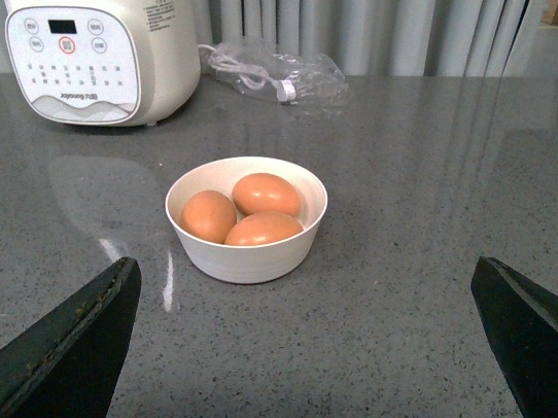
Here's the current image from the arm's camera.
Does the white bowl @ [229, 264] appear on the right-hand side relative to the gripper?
No
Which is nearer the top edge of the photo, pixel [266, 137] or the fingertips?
Pixel [266, 137]
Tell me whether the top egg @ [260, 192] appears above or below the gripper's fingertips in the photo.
Above
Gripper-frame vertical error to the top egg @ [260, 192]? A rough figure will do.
Down: 4 in
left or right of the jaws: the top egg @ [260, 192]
Left
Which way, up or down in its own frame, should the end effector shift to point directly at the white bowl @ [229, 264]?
Down
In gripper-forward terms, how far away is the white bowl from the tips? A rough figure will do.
5 in
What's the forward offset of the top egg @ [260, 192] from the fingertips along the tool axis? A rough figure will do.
8 in
